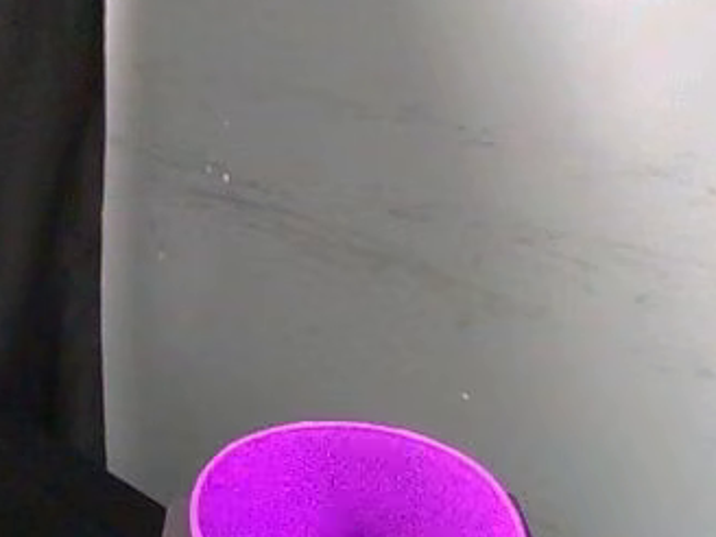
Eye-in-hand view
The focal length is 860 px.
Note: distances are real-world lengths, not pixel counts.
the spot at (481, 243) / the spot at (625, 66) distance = 195 millimeters
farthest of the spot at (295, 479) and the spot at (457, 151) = the spot at (457, 151)
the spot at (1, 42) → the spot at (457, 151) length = 517 millimeters
